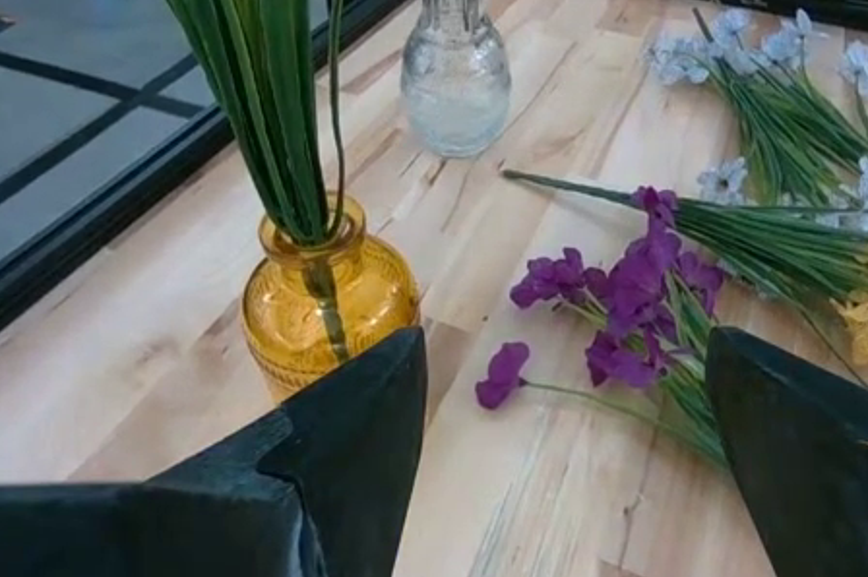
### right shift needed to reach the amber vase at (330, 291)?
No.

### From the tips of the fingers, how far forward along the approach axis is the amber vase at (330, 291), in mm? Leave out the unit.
92

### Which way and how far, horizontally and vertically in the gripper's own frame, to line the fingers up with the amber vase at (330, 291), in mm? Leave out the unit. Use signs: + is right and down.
(-69, 28)

